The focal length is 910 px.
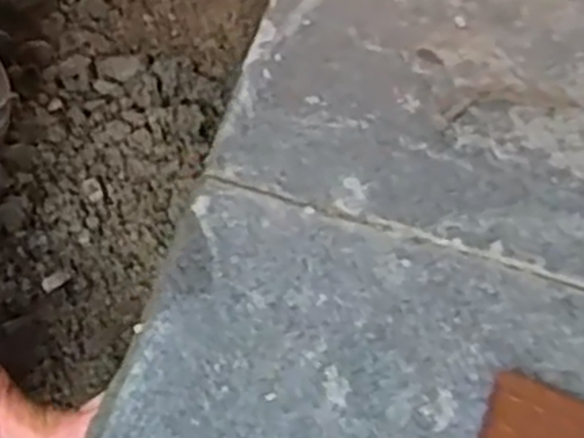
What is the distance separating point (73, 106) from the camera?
490 mm

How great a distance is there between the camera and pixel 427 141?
383 millimetres

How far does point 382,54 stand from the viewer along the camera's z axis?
40.6 centimetres

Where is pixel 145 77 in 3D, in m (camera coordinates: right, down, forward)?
(-0.083, -0.079, 0.504)

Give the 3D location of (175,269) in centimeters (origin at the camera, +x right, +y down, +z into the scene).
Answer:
(-4.3, 1.8, 33.0)

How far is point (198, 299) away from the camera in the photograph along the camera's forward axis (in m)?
0.323

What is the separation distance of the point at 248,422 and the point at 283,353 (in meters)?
0.029

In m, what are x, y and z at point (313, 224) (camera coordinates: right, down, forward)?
(0.007, 0.002, 0.351)

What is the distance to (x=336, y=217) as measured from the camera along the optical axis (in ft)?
1.166

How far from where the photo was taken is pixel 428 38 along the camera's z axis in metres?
0.413

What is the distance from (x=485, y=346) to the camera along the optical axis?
33.5 centimetres

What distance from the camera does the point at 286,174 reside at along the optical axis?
1.187ft

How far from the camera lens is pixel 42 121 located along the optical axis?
469 mm

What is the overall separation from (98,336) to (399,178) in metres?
0.164

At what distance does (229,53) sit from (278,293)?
25.4 centimetres
